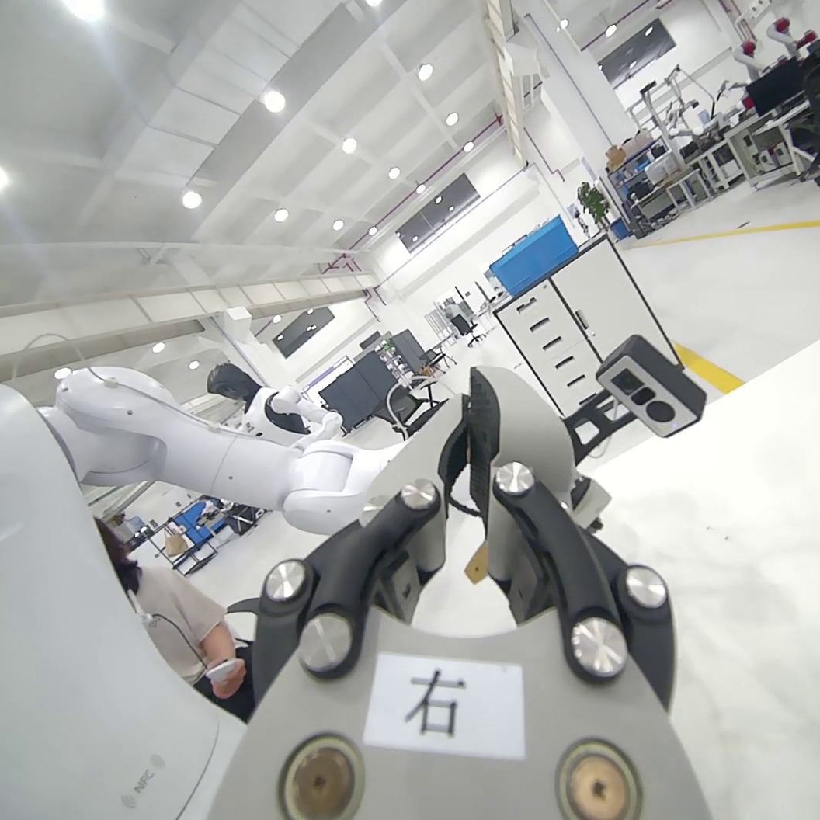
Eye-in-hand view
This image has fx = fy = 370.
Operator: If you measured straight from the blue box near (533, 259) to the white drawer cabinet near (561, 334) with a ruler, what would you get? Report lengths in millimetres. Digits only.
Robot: 481
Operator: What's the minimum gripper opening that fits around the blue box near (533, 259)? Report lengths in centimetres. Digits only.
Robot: 22.6
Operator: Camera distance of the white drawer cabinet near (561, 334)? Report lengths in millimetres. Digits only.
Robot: 2127
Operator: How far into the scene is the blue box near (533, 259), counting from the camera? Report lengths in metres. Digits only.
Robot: 1.858
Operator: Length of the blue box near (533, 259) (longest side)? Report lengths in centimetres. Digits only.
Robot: 41.0
